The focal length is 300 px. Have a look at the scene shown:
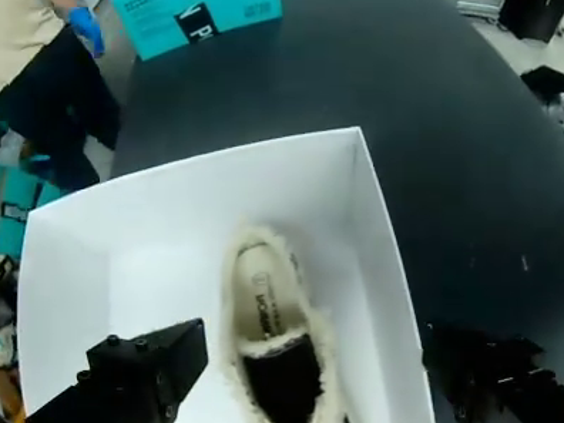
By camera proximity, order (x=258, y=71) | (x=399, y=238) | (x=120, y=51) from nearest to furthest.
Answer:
(x=399, y=238)
(x=258, y=71)
(x=120, y=51)

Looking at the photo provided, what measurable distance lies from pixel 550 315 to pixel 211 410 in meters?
0.38

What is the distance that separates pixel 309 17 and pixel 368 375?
1.872 feet

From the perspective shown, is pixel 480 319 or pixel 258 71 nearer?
pixel 480 319

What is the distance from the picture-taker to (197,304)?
11.45 inches

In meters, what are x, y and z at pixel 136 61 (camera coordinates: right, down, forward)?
(-0.302, -0.300, 0.505)

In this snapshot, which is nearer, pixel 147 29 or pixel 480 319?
pixel 480 319

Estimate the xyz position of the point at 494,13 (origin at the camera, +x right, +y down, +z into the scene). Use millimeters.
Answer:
(1544, -1538, 1474)

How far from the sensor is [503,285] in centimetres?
25.2

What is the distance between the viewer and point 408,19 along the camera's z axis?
1.494 feet

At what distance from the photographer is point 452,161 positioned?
0.32 meters

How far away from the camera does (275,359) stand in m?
0.19

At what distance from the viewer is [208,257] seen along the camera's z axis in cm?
31.1

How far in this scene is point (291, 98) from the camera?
393 mm

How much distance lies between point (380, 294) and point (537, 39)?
2693 millimetres

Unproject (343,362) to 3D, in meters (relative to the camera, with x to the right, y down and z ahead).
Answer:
(0.055, 0.140, 0.250)

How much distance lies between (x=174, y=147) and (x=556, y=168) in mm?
545

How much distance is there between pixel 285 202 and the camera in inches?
10.29

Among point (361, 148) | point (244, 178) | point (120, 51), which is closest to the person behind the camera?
point (361, 148)

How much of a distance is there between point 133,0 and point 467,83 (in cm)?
56.5

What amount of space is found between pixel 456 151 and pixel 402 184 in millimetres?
94

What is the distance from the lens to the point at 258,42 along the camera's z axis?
46.4cm
